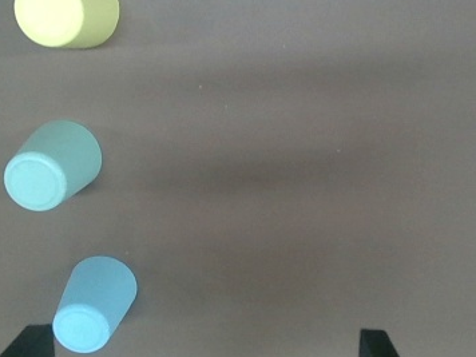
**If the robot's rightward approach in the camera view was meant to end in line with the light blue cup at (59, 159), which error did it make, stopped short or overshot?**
Overshot.

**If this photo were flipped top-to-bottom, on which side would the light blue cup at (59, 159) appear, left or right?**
Left.

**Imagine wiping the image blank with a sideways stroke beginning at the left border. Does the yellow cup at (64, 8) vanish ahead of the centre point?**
Yes.

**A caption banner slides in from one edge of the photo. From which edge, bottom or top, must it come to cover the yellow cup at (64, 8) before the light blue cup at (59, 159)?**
Top.

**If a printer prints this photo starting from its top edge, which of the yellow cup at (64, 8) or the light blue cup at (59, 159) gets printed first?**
The yellow cup.

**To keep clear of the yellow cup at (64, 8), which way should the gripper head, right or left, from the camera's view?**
Right.

